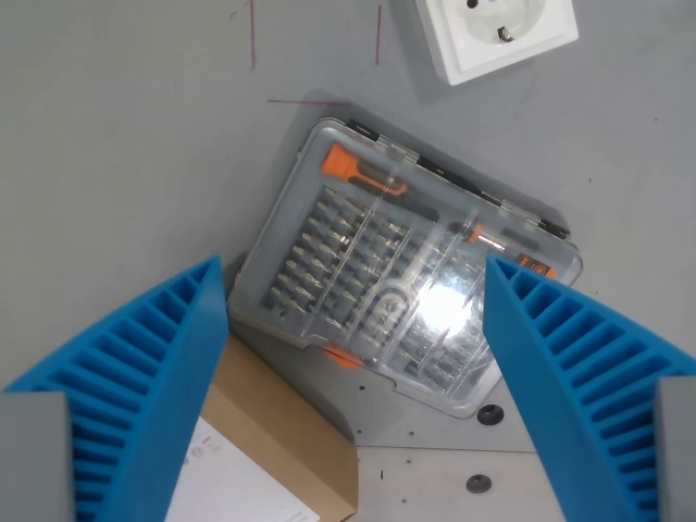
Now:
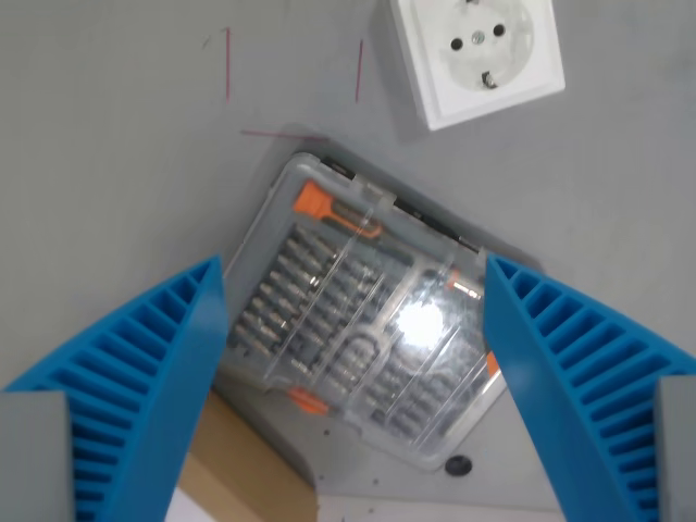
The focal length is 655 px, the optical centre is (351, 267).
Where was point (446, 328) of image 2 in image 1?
[473, 280]
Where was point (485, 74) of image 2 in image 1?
[501, 29]
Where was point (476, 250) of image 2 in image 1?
[499, 203]
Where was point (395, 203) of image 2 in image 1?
[418, 162]
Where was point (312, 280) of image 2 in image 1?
[342, 239]
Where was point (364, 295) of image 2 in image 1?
[393, 251]
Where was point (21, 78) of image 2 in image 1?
[59, 61]
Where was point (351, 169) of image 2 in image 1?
[375, 130]
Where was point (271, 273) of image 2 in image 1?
[303, 235]
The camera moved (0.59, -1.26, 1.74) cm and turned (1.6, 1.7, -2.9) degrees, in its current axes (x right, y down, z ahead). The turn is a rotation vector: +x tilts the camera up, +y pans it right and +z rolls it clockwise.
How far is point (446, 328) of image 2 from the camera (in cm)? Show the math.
Same point in image 1: (473, 280)
Lens distortion: small
Without the rotation = (473, 280) rotated by (-1.6, -1.7, 2.9) degrees = (452, 304)
Shift in y = 304 - 328 = -24 px
Pixels from centre = 304 - 267 = 37 px
Depth = (focal length * move down - pixels from centre * move ahead) / shift = (655 * (-1.26) - 37 * 1.74) / (-24) = (-825.3 - 64.38) / (-24) = -889.68 / (-24) = 37.1 cm
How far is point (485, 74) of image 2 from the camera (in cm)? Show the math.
Same point in image 1: (501, 29)
Lens distortion: small
Without the rotation = (501, 29) rotated by (-1.6, -1.7, 2.9) degrees = (491, 58)
Shift in y = 58 - 74 = -16 px
Pixels from centre = 58 - 267 = -209 px
Depth = (focal length * move down - pixels from centre * move ahead) / shift = (655 * (-1.26) - (-209) * 1.74) / (-16) = (-825.3 - (-363.66)) / (-16) = -461.64 / (-16) = 28.9 cm
